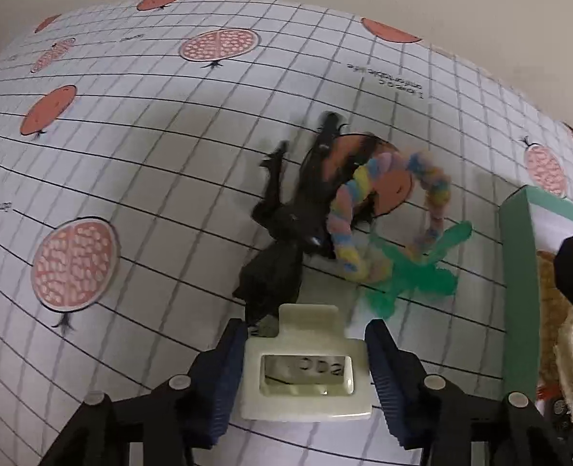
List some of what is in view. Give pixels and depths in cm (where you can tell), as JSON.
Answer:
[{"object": "tabletop", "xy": [161, 151], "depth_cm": 17.5}, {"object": "pastel braided hair tie", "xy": [353, 204]}, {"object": "worktop", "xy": [137, 171], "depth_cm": 16.9}]

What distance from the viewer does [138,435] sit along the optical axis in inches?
2.33

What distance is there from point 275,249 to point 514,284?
5.74 inches

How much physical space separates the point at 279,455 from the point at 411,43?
0.358 m

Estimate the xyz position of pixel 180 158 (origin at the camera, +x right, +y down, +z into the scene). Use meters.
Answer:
(-0.066, -0.047, 0.173)

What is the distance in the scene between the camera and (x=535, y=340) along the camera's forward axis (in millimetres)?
109

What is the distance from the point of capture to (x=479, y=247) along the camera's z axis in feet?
0.520

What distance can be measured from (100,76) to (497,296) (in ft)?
1.196

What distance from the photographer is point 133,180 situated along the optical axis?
6.56 inches

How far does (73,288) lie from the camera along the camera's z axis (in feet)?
0.456

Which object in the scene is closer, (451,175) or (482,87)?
(451,175)

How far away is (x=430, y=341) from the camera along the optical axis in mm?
136

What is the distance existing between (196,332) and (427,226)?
5.57 inches

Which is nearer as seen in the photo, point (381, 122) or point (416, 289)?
point (416, 289)

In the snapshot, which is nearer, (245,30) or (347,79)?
(347,79)

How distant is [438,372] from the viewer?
13.0 cm

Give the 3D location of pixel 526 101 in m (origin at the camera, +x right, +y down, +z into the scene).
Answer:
(0.270, -0.158, 0.231)

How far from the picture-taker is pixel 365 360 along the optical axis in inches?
3.98
